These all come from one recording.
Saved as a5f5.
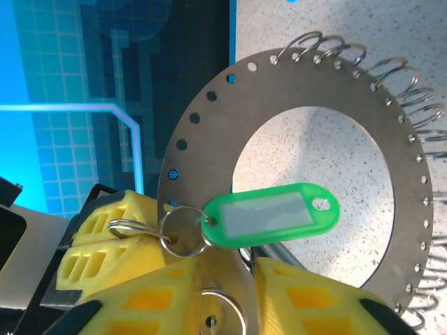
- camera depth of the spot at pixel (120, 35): 56.1 cm.
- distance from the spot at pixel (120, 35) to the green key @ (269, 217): 59.3 cm.
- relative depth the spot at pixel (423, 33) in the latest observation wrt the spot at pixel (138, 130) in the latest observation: -42.5 cm.
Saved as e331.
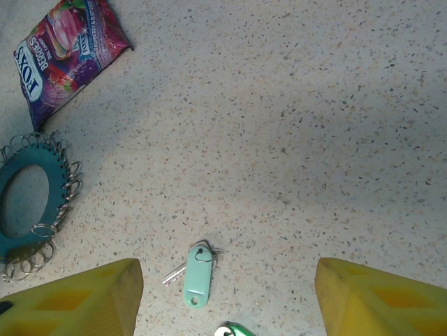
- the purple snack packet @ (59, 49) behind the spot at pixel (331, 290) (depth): 23.7 cm.
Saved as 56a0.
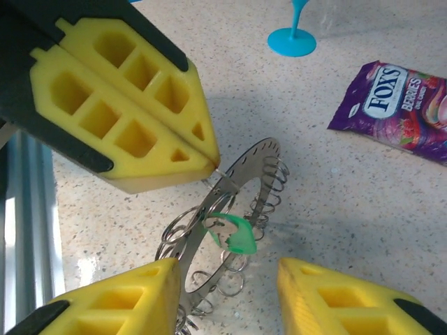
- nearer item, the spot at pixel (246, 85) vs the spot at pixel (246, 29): The spot at pixel (246, 85).
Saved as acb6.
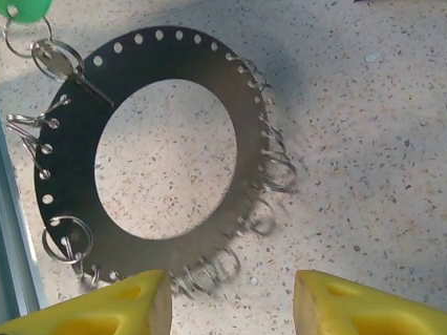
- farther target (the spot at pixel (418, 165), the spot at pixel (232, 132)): The spot at pixel (232, 132).
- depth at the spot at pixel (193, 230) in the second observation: 23.3 cm.
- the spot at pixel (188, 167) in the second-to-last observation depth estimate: 9.5 cm.
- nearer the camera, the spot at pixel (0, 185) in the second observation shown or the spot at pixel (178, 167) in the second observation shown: The spot at pixel (178, 167) in the second observation shown.
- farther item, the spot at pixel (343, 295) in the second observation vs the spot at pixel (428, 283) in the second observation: The spot at pixel (428, 283) in the second observation.
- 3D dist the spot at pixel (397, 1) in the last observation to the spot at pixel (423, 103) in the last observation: 9.4 cm.
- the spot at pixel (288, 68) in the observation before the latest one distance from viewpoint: 38.7 cm.
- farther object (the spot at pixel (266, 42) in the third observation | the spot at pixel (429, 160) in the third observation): The spot at pixel (266, 42) in the third observation.
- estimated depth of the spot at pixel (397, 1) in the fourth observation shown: 30.4 cm.
